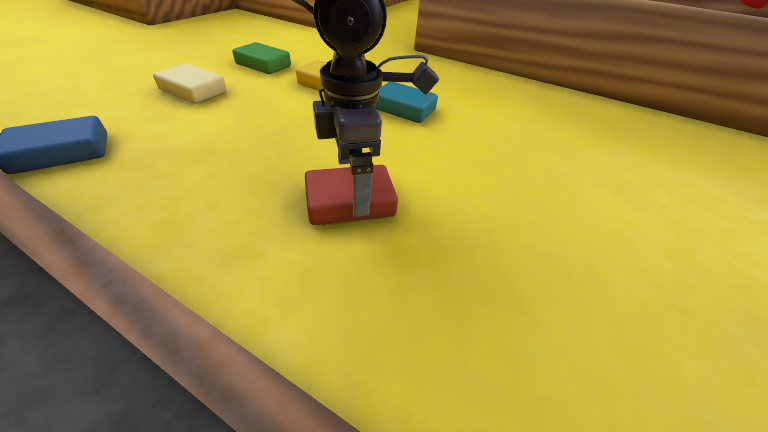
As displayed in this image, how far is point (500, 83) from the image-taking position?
2.932 feet

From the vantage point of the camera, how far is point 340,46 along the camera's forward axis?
0.303 metres

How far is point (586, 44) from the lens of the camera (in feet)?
2.680

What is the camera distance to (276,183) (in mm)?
519

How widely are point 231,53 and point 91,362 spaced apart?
1289 millimetres

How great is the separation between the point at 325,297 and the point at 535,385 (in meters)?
0.241

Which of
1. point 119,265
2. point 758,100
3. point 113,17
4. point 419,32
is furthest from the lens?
point 113,17

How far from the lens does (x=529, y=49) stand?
885mm

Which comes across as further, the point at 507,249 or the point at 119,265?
the point at 507,249

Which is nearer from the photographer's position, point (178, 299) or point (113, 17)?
point (178, 299)

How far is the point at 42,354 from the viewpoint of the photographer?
1.239m

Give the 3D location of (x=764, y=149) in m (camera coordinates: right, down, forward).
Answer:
(0.854, -0.149, 0.709)

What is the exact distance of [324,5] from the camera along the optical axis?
0.279m

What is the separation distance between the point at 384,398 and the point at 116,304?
285 mm

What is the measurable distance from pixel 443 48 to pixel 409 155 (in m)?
0.589

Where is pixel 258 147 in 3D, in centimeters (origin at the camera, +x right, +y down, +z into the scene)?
(-23.4, -12.8, 59.0)

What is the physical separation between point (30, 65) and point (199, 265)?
871 mm

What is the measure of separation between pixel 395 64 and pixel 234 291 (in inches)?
32.32

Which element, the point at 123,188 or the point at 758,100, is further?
the point at 758,100

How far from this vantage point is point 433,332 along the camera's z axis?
352 millimetres

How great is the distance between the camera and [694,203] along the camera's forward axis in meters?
0.551

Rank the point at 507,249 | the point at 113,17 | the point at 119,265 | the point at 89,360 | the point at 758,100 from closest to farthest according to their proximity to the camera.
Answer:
the point at 119,265, the point at 507,249, the point at 758,100, the point at 113,17, the point at 89,360

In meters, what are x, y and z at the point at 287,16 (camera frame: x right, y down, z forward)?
(-0.364, -0.752, 1.193)
